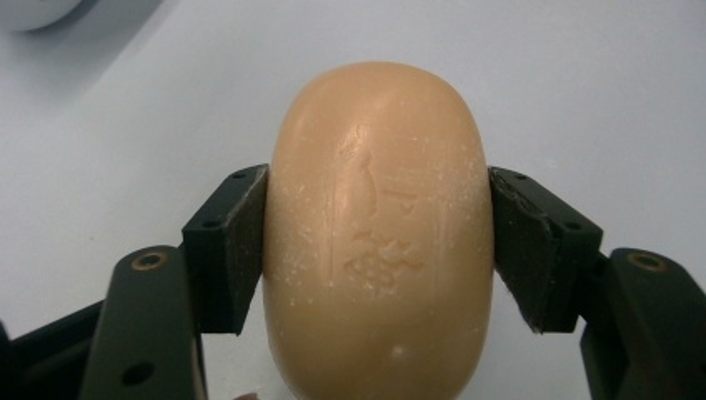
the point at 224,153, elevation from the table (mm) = 0
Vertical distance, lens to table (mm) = 164
